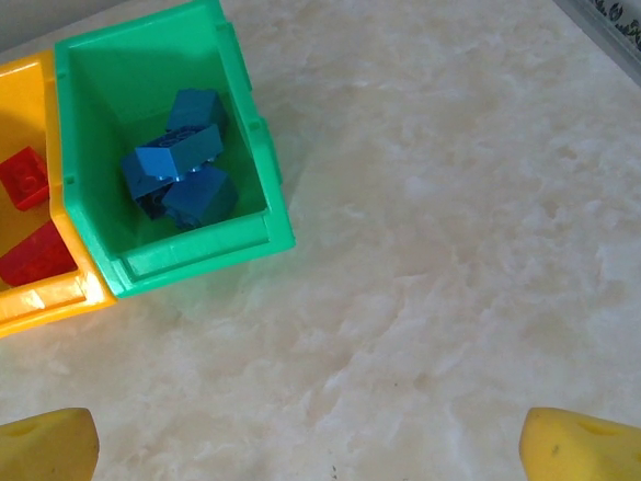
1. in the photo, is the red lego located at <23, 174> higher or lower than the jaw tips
higher
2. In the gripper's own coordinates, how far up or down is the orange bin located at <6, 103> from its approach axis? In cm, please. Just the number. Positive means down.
-4.5
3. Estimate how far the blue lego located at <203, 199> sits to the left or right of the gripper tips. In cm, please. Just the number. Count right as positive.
-6.9
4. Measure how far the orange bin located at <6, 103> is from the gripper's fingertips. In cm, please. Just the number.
35.2
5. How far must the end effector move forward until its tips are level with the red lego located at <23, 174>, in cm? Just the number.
25.9
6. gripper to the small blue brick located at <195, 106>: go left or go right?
left
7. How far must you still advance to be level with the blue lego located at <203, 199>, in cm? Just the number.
21.1
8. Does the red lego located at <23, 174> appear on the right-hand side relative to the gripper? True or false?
false
